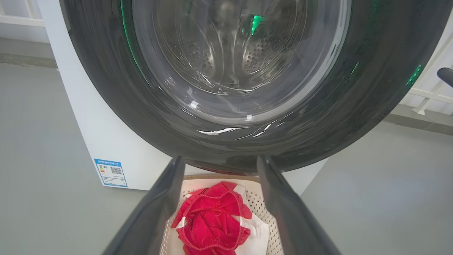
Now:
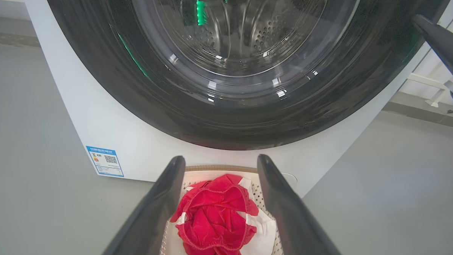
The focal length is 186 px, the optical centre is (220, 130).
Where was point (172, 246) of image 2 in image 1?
[172, 249]
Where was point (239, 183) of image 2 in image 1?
[234, 189]
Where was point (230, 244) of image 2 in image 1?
[226, 245]
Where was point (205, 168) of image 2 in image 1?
[202, 176]
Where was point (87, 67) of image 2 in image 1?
[101, 90]
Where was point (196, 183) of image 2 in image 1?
[195, 191]
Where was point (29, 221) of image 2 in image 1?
[39, 230]
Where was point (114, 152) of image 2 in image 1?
[119, 164]
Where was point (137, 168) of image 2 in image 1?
[140, 178]
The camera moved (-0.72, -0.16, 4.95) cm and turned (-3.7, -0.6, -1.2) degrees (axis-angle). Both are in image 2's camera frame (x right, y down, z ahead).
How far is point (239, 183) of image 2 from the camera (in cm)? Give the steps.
Same point in image 1: (234, 189)
Lens distortion: small
Without the rotation = (234, 189) rotated by (3.7, 0.6, 1.2) degrees = (235, 176)
Parallax in y = 176 - 183 = -7 px, too small to triangulate
Depth ≈ 42.5 cm
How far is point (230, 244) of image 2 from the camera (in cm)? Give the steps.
Same point in image 1: (226, 245)
Lens distortion: small
Without the rotation = (226, 245) rotated by (3.7, 0.6, 1.2) degrees = (225, 229)
Parallax in y = 229 - 244 = -15 px
Pixels from centre = 229 - 130 = 99 px
Depth = (focal length · move down - pixels from centre · move ahead) / parallax = (186 · (-0.16) - 99 · 4.95) / (-15) = (-29.76 - 490.05) / (-15) = -519.81 / (-15) = 34.7 cm
